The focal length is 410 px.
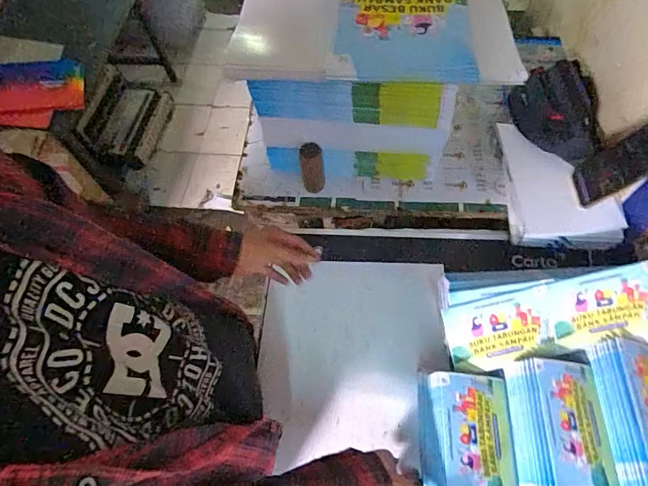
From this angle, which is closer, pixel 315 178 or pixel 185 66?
pixel 315 178

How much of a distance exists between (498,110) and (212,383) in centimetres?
78.6

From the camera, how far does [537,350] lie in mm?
596

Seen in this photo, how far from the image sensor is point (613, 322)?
0.575 m

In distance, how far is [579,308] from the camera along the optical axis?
0.577m

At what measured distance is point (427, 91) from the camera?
0.590 m

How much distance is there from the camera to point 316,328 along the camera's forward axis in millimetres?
717

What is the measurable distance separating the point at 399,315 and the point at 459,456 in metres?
0.247

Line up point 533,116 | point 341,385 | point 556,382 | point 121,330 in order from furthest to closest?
point 533,116
point 341,385
point 556,382
point 121,330

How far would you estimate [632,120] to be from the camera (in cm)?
67.4

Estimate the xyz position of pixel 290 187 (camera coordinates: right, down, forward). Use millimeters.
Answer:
(-64, -111, 822)

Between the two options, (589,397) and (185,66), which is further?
(185,66)

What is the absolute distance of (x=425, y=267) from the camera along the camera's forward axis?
2.499 feet

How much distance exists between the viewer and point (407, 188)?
80.7 cm

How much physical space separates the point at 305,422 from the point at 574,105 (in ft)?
2.382

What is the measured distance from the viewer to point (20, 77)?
1494 mm

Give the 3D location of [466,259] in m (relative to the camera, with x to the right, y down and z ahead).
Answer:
(0.279, 0.031, 0.785)

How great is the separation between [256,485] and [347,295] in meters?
0.356

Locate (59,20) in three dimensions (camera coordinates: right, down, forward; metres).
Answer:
(-1.367, -1.156, 2.226)

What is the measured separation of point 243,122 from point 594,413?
1.917m

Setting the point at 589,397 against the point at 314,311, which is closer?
the point at 589,397

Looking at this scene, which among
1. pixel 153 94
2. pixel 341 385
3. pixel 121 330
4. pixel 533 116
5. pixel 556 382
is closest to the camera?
pixel 121 330

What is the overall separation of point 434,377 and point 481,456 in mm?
114
